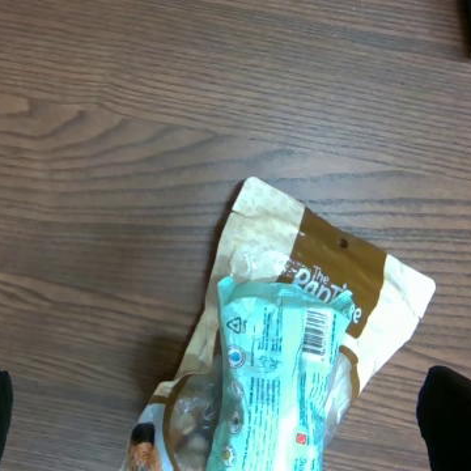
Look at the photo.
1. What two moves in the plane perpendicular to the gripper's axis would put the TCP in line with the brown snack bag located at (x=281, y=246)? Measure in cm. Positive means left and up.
-4.6, -4.9
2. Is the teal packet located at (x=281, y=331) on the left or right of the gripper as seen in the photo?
right
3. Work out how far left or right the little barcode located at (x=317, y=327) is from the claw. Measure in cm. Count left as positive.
-6.3
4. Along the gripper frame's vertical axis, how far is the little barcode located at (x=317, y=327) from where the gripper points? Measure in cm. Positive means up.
-8.1
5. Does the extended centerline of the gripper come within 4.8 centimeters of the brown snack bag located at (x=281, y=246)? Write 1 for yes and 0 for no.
0
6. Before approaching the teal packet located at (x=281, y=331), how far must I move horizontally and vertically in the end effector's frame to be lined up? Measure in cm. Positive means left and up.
-4.3, -8.3
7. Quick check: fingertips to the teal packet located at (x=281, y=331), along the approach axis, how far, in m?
0.124
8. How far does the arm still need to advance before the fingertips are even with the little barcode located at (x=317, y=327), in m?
0.125
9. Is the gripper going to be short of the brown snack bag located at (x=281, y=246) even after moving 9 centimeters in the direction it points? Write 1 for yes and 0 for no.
1
